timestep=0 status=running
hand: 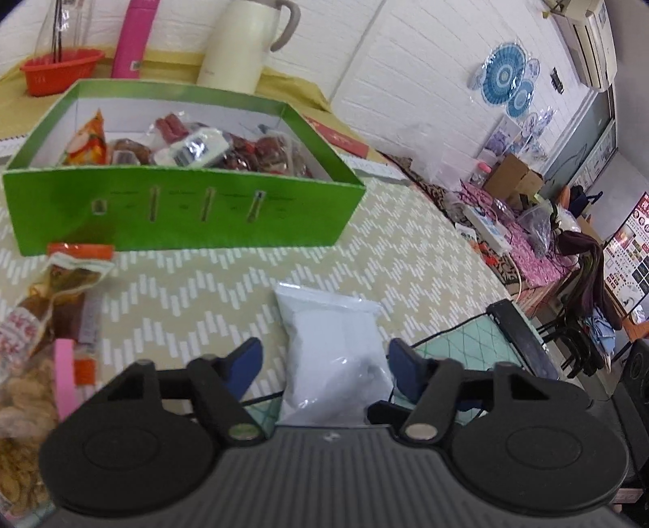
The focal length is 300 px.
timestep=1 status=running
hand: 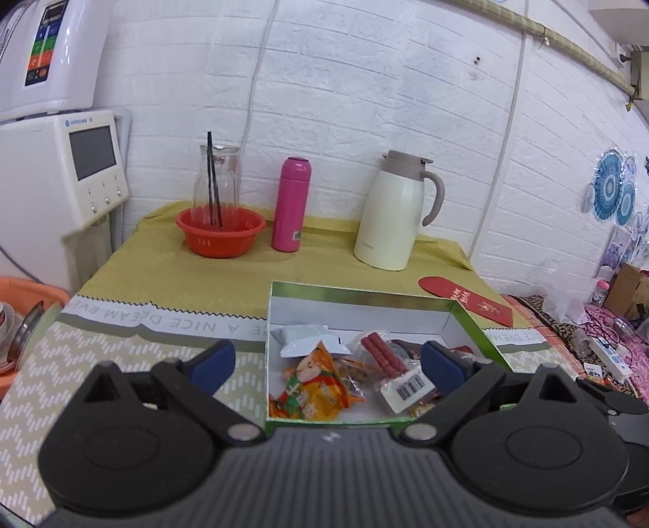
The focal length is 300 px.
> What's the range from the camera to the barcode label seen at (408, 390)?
26.7 cm
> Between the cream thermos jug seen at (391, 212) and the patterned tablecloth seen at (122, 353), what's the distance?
54.2 cm
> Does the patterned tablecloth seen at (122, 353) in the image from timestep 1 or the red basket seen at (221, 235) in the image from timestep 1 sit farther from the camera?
The red basket
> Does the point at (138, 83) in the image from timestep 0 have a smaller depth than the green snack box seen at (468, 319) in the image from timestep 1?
Yes
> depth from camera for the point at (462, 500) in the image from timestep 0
3.8 cm
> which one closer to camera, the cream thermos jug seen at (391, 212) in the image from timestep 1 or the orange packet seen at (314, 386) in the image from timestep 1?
The orange packet
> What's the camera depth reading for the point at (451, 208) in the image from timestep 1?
75.8 cm
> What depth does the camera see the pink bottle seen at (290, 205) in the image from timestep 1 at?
59.7 cm
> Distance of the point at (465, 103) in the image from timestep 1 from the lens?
62.9 cm
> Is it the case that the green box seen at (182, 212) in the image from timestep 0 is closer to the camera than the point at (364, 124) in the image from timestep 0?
Yes
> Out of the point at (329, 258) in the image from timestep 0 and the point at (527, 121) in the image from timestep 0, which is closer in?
The point at (329, 258) in the image from timestep 0
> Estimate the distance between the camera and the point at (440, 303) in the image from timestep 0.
30.2 cm
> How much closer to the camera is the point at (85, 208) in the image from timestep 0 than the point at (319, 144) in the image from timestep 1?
49.7 cm
